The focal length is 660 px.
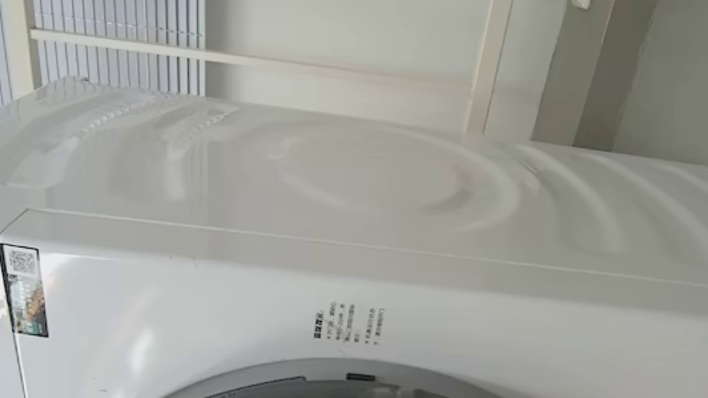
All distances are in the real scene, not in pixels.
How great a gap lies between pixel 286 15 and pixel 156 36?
25.0cm

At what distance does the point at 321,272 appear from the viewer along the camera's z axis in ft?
1.433

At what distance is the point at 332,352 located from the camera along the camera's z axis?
1.482ft

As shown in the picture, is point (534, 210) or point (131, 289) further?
point (534, 210)

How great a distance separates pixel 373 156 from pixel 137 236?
0.946 ft

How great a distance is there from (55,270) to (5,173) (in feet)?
0.474

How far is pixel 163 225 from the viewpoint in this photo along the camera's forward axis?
47.1 cm

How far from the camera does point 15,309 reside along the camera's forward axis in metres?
0.447

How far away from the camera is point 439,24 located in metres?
1.279

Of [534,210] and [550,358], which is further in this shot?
[534,210]

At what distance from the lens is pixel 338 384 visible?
0.428 m

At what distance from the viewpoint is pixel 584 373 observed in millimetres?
456

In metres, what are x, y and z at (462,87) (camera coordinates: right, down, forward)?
(0.207, -0.212, 1.310)

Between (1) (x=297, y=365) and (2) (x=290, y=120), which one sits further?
(2) (x=290, y=120)

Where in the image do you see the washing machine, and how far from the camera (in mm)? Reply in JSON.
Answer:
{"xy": [454, 264], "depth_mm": 468}

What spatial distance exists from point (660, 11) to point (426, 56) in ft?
1.359

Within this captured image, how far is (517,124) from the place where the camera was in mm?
1349

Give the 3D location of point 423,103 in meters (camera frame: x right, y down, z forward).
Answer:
(0.133, -0.182, 1.317)
